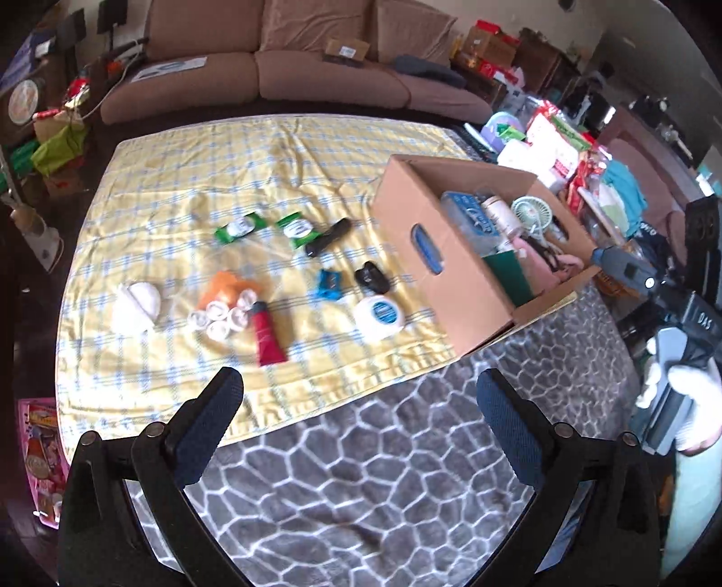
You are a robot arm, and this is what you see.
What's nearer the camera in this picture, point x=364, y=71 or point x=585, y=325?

Point x=585, y=325.

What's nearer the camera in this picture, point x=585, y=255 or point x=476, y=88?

Point x=585, y=255.

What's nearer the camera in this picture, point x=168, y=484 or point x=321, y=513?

Point x=168, y=484.

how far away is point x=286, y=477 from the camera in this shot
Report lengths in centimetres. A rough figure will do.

Approx. 18 centimeters.

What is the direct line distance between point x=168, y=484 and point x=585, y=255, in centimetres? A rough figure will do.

Approx. 59 centimeters.

